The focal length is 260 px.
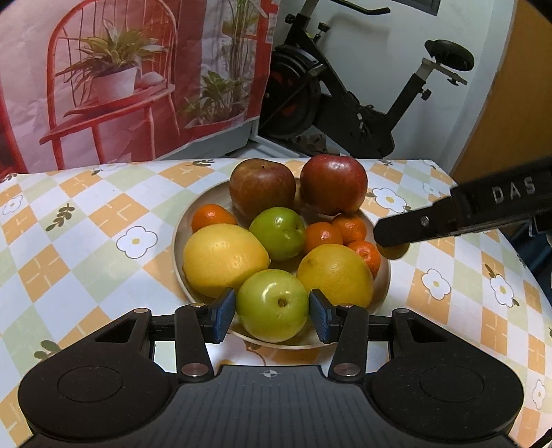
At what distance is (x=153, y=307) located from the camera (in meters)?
0.188

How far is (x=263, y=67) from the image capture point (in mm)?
963

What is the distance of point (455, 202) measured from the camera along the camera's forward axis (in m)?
0.084

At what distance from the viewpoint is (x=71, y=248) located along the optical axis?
0.683ft

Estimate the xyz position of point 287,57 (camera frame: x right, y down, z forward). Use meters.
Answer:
(0.077, -0.811, 0.988)

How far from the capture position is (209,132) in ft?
3.174

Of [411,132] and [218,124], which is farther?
[411,132]

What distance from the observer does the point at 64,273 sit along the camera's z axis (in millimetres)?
188

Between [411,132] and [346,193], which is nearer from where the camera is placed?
[346,193]

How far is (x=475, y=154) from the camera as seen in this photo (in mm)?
562

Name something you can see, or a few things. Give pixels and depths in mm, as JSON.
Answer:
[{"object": "exercise bike", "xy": [344, 100], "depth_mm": 873}, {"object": "red chair", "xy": [122, 108], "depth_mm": 587}, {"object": "green apple", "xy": [272, 303], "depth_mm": 140}, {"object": "beige plate", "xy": [184, 221], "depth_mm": 223}, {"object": "checkered floral tablecloth", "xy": [86, 241], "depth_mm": 218}]

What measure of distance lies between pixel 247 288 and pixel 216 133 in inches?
38.94

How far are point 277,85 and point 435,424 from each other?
4.294 feet

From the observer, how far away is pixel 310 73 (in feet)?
3.170

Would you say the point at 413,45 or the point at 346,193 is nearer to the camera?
the point at 346,193

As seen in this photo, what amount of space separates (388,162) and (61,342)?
0.545 metres

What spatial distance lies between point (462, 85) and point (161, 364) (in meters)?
1.440

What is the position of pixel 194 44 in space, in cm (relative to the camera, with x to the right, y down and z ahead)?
(-24.8, -61.5, 64.5)
